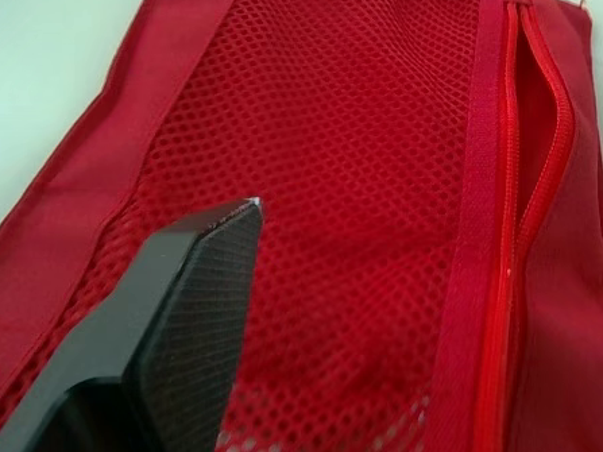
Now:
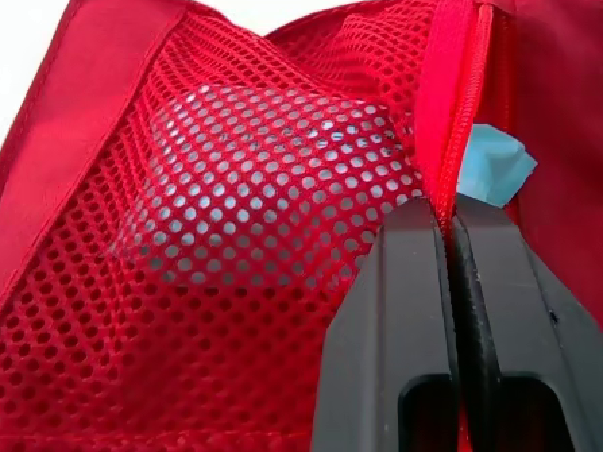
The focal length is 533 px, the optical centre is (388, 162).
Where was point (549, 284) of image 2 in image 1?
on the gripper
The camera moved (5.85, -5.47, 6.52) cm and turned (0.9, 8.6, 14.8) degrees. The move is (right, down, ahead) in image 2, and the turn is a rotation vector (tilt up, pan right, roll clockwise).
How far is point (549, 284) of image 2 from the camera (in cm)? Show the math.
In image 1: it moves with the camera, so can't triangulate
Depth ≈ 6.8 cm
